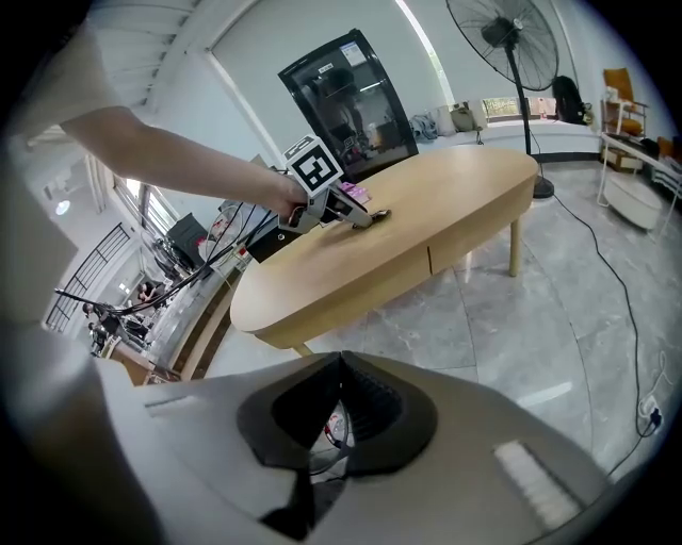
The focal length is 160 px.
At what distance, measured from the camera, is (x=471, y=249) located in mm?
303

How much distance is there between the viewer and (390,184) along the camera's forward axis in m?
0.446

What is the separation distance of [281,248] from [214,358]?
131.6cm

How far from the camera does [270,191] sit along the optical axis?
0.228 meters

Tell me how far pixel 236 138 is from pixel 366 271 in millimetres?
2027

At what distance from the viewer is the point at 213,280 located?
5.844 ft

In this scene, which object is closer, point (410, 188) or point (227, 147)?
point (410, 188)

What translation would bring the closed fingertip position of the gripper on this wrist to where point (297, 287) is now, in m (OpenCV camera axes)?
(-0.075, -0.026, 0.194)

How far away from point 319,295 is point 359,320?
0.509 m

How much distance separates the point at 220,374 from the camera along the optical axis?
2.998 ft

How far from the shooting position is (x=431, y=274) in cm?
32.4

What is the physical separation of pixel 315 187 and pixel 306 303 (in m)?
0.185

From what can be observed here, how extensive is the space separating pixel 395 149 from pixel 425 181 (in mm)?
381

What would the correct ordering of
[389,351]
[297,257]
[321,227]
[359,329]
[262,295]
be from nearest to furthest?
[262,295] → [297,257] → [321,227] → [389,351] → [359,329]

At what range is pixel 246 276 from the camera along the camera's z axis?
1.619 ft

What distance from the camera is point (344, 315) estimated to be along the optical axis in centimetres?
33.5

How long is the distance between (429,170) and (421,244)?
1.105 ft

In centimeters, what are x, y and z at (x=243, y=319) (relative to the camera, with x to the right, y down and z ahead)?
(-21.7, 10.3, 32.1)

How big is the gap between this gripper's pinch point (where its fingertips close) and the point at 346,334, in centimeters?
63.0

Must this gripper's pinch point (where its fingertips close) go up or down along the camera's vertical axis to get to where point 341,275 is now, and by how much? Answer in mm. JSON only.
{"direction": "up", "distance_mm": 50}

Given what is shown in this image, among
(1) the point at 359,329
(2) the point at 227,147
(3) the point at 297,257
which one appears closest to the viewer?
(3) the point at 297,257

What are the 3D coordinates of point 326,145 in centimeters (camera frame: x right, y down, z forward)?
(-6.4, -57.3, 60.8)

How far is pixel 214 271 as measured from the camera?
198.7 cm

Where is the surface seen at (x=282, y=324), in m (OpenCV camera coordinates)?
(-0.103, 0.090, 0.271)

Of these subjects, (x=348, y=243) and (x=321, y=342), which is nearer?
(x=348, y=243)

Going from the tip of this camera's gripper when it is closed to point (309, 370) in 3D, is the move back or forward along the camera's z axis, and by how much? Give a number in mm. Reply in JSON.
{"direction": "back", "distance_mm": 28}
